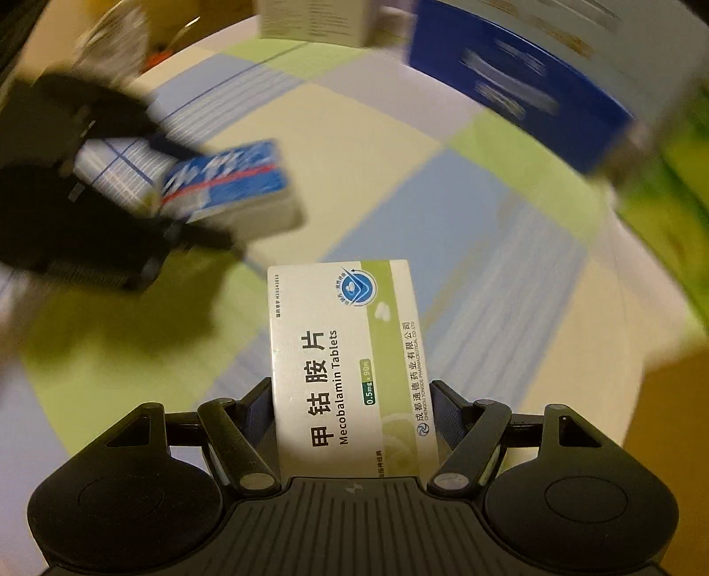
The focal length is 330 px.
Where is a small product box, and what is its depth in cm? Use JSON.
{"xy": [353, 409], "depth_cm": 11.8}
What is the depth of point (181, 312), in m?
0.174
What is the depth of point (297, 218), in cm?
20.2
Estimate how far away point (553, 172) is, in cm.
24.4
